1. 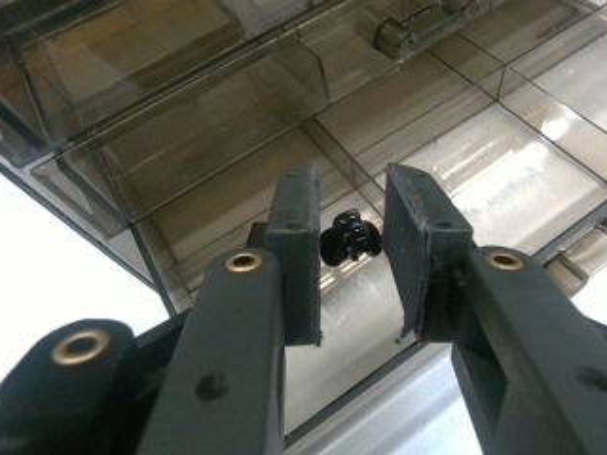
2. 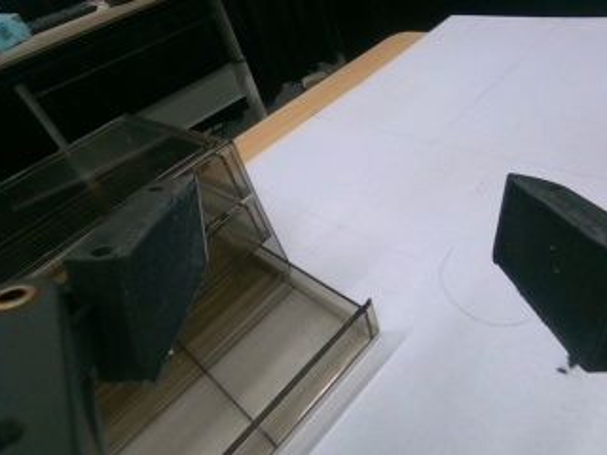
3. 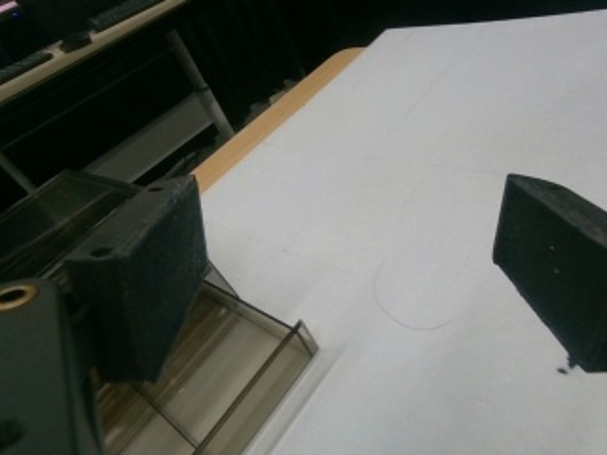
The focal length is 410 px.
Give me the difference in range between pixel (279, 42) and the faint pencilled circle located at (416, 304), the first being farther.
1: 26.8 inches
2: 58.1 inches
2
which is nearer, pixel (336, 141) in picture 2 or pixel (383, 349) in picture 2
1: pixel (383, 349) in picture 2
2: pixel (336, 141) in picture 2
1
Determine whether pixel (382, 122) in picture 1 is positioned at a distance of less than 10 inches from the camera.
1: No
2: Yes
2
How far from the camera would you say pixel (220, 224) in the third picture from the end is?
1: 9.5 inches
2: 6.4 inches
2
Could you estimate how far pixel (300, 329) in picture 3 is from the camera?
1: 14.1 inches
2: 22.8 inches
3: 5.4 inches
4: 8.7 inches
4
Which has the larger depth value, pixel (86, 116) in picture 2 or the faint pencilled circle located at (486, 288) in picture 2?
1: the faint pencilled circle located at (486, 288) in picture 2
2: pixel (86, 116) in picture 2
2
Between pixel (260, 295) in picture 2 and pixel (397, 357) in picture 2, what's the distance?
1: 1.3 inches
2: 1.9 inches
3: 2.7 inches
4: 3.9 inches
4
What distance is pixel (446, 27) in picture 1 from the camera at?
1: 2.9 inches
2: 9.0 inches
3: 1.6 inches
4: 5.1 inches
4
